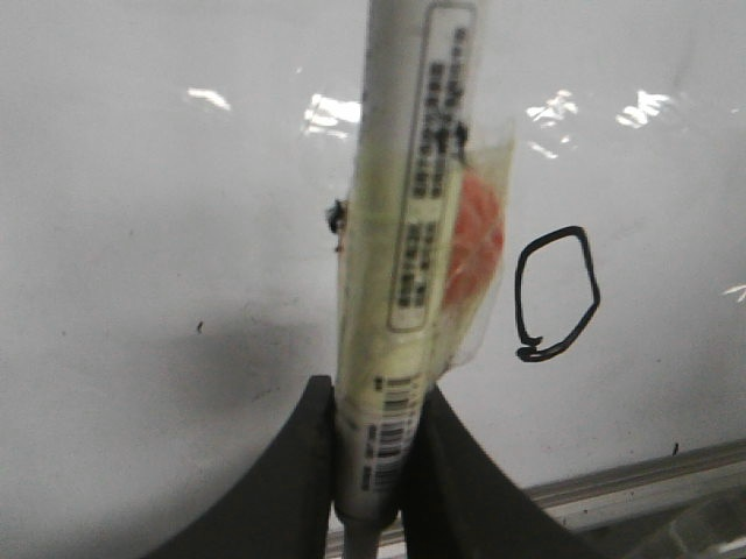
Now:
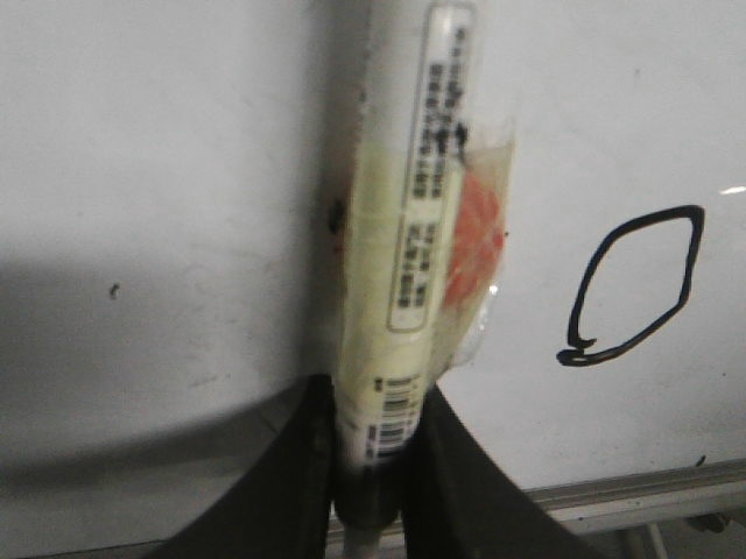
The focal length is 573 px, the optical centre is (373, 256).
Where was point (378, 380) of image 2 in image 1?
moved
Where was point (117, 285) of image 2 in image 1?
[202, 322]
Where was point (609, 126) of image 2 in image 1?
hidden
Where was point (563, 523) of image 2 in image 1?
[567, 517]
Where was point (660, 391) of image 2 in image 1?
[611, 380]
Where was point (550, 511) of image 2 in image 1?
[557, 506]
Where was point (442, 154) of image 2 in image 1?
moved
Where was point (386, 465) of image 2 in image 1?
moved
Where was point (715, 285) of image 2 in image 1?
[618, 284]
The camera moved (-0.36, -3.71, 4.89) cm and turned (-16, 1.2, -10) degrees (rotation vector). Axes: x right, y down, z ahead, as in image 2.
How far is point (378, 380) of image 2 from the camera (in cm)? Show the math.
In image 1: it moved, so can't triangulate
Depth ≈ 9.0 cm
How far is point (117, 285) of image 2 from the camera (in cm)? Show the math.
In image 1: (202, 322)
Lens distortion: small
Corrected for the turn = (202, 322) rotated by (16, -1.2, 10) degrees = (191, 129)
Parallax in y = 129 - 285 = -156 px
Pixels from centre = 129 - 256 = -127 px
Depth = (focal length · move down - pixels from centre · move ahead) / parallax = (573 · (-3.71) - (-127) · 4.89) / (-156) = (-2125.83 - (-621.03)) / (-156) = -1504.8 / (-156) = 9.6 cm
